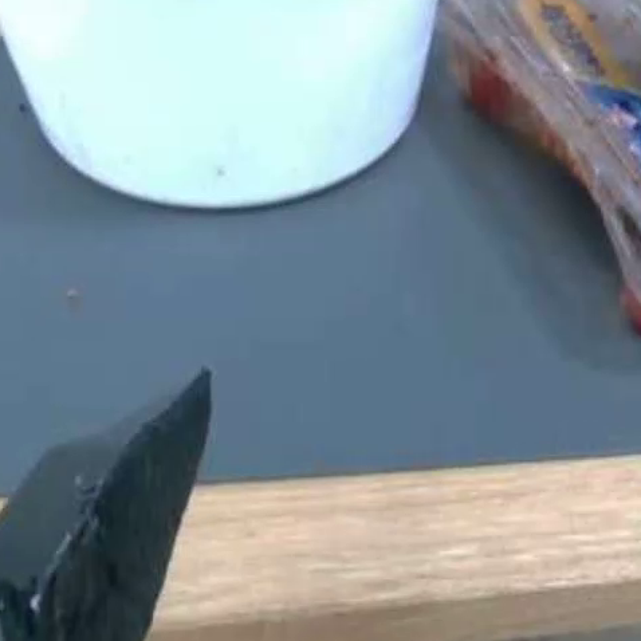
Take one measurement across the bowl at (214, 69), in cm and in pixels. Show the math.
Real size ≈ 16.4 cm
Edge pixels: (15, 69), (424, 69)
Size in pixels = 424 - 15 = 409 px
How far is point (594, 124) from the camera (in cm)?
25.7
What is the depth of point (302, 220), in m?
0.268
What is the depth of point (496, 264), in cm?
26.1
